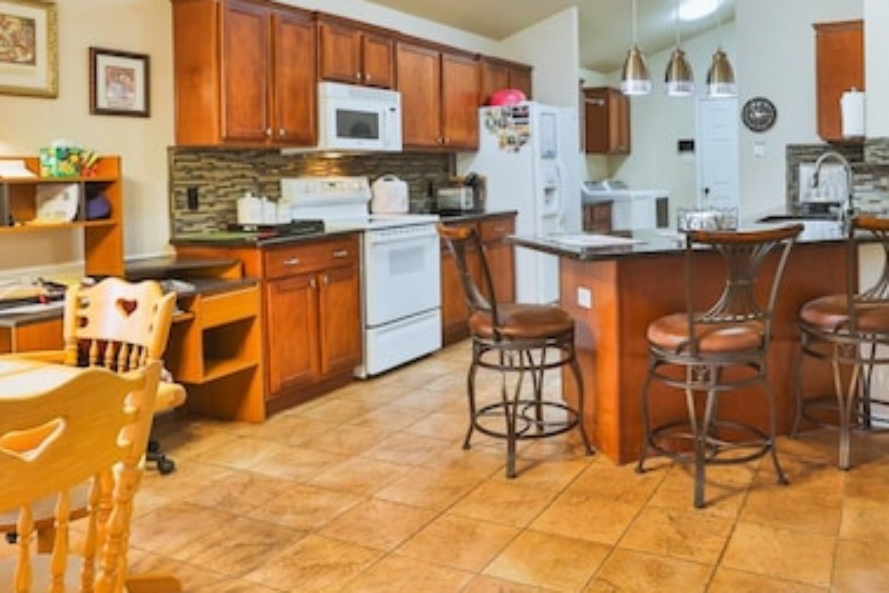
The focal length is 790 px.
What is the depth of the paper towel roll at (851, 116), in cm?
475.0
